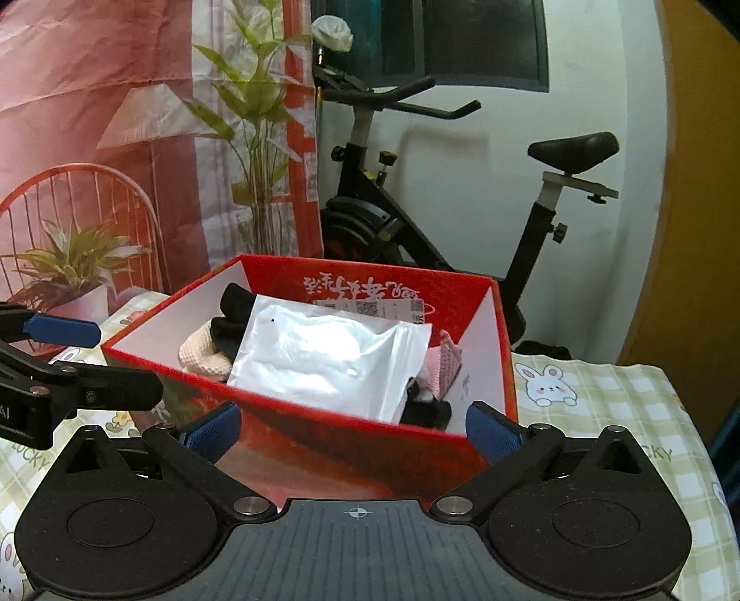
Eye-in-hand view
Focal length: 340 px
In this image, which is closer: the spot at pixel x=149, y=423 or the spot at pixel x=270, y=555? -> the spot at pixel x=270, y=555
How far does the spot at pixel x=531, y=320 lie from the point of view of this shot? -> 1.147 m
The spot at pixel x=274, y=86 or the spot at pixel x=280, y=259, which one's closer? -> the spot at pixel x=280, y=259
What is the depth value of the spot at pixel x=429, y=266? -> 1.007 m
In this image, is the spot at pixel x=510, y=185 over 2 m away from the camera? -> no
